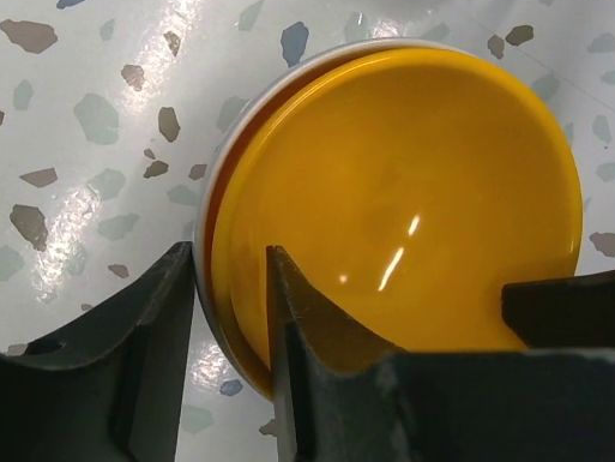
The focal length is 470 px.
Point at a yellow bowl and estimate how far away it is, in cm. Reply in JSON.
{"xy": [404, 186], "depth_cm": 16.1}
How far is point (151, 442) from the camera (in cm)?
8.4
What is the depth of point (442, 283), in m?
0.16
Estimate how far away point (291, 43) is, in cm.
19.3
